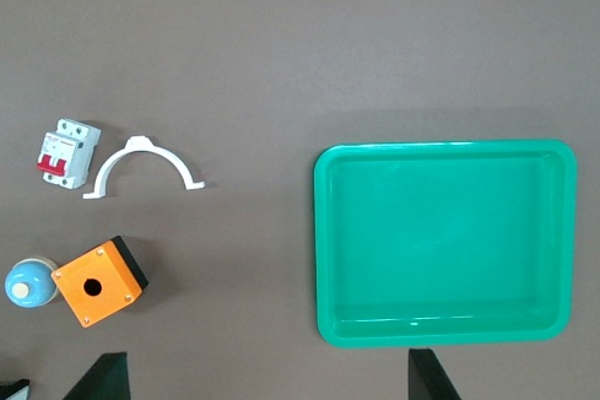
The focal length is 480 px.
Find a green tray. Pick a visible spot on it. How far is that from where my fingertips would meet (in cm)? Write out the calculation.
Where the fingertips would meet: pixel (268, 358), depth ≈ 16.4 cm
Green tray: pixel (446, 238), depth ≈ 62.7 cm
Forward = object depth − fingertip depth = 62.7 − 16.4 = 46.3 cm
Right of the fingertips ≈ 20.4 cm
Down from the fingertips ≈ 1.0 cm
Total distance = √(forward² + right² + down²) = √(46.3² + 20.4² + 1.0²) = 50.6 cm
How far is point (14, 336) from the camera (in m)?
0.631
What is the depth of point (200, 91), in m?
0.599
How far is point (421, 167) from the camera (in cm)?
61.5
